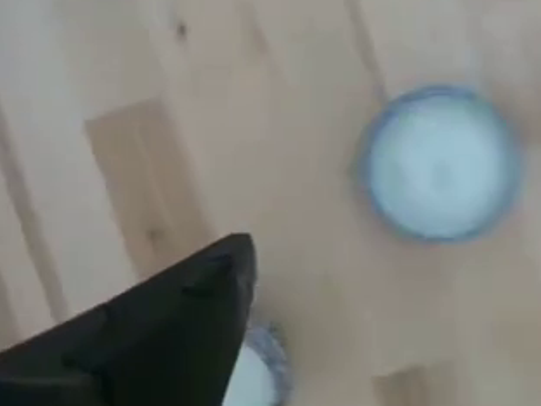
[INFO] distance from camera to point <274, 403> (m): 0.240
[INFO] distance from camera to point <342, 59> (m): 0.244
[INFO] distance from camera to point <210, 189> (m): 0.264
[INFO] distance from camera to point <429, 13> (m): 0.233
